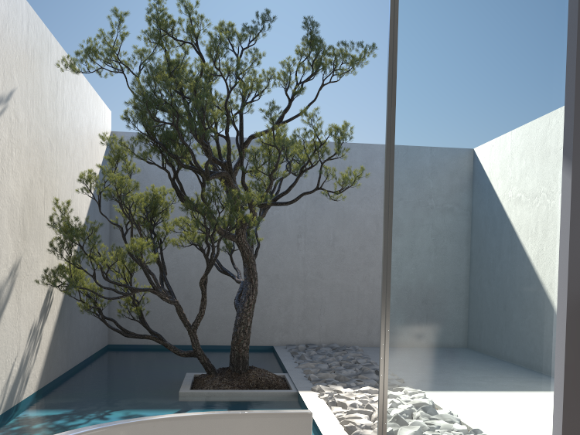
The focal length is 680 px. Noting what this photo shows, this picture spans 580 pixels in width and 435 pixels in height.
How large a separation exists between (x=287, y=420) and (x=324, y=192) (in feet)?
12.5

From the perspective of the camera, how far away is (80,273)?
19.6 feet

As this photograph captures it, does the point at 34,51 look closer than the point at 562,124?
No

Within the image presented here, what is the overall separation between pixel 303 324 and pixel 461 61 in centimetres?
614

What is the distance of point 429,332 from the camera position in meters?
3.31

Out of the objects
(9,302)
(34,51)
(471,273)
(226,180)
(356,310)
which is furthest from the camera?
(356,310)

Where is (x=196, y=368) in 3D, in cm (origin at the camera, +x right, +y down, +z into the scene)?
(-100, 161, 721)

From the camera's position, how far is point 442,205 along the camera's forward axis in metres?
3.36

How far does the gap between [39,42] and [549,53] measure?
13.2 ft

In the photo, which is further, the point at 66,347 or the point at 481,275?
the point at 66,347

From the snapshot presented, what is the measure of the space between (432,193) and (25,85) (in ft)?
11.3

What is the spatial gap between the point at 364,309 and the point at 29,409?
5.08 metres

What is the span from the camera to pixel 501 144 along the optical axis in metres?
3.41

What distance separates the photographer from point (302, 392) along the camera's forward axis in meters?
5.69

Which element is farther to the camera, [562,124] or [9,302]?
[9,302]

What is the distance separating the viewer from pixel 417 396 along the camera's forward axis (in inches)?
129

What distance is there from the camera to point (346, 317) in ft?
30.1

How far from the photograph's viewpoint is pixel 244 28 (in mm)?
6067

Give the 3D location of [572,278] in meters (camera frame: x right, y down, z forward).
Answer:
(1.38, 0.30, 3.28)

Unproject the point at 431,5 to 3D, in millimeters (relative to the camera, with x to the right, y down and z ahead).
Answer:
(691, -1024, 3427)

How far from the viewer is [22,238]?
519 cm

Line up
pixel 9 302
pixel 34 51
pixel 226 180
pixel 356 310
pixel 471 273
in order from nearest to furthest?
pixel 471 273 < pixel 9 302 < pixel 34 51 < pixel 226 180 < pixel 356 310

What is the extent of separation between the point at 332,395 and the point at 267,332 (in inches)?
145
